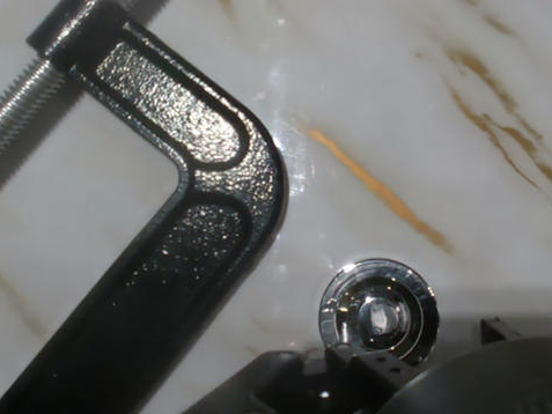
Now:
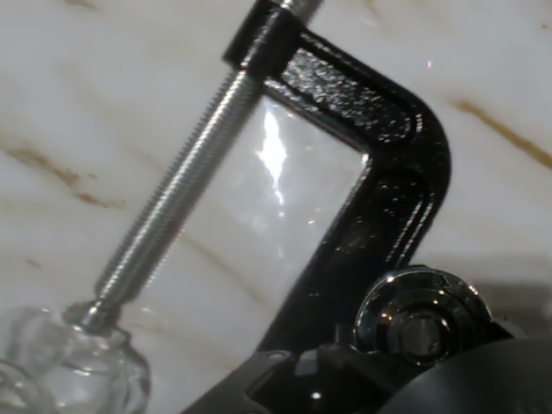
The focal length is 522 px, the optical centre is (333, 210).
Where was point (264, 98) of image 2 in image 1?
[84, 96]
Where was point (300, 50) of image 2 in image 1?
[121, 44]
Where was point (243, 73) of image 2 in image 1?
[47, 62]
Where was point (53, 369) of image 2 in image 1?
out of view
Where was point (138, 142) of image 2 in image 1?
out of view
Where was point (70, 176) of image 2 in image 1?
out of view
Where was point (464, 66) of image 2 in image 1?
[321, 89]
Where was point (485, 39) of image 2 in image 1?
[348, 62]
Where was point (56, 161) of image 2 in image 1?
out of view
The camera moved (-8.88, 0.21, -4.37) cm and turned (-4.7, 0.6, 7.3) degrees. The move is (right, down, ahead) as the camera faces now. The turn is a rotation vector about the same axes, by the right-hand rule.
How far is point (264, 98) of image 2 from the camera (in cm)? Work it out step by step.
Same point in image 1: (84, 96)
Lens distortion: small
Corrected for the turn = (84, 96) rotated by (4.7, -0.6, -7.3) degrees = (57, 84)
Parallax in x = 57 - 264 = -207 px
Pixels from centre = 57 - 333 = -276 px
Depth = (focal length · move right - pixels from centre · move ahead) / parallax = (522 · (-8.88) - (-276) · (-4.37)) / (-207) = (-4635.36 - 1206.12) / (-207) = -5841.48 / (-207) = 28.2 cm
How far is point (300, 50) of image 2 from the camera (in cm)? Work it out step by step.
Same point in image 1: (121, 44)
Lens distortion: small
Corrected for the turn = (121, 44) rotated by (4.7, -0.6, -7.3) degrees = (86, 25)
Parallax in x = 86 - 300 = -214 px
Pixels from centre = 86 - 333 = -247 px
Depth = (focal length · move right - pixels from centre · move ahead) / parallax = (522 · (-8.88) - (-247) · (-4.37)) / (-214) = (-4635.36 - 1079.39) / (-214) = -5714.75 / (-214) = 26.7 cm
